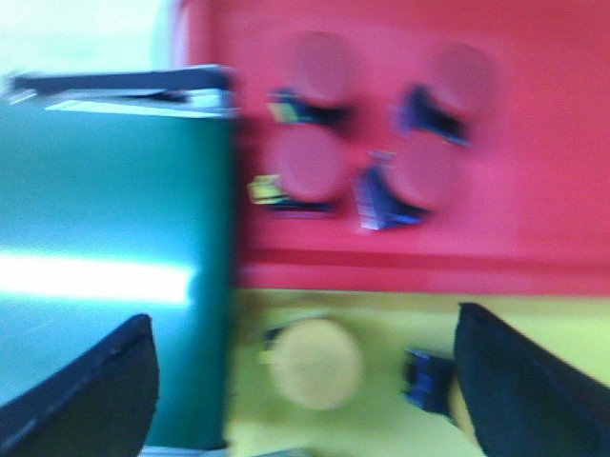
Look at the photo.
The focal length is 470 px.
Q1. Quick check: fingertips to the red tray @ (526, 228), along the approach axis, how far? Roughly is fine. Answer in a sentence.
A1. The approach depth from the fingertips to the red tray is about 8 inches.

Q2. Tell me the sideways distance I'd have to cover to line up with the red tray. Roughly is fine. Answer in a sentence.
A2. I need to move sideways to line up with the red tray, and the move is 6 inches to the right.

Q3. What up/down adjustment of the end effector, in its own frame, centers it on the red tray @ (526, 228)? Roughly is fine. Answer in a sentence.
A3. The TCP, moving up or down in the gripper's own frame to center on the red tray @ (526, 228), needs to go 2 inches down.

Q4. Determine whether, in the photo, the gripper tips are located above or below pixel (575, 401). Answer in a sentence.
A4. The gripper tips appear above pixel (575, 401) in the photo.

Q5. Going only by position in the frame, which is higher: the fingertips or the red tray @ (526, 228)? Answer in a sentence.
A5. The red tray @ (526, 228) is higher in the frame.

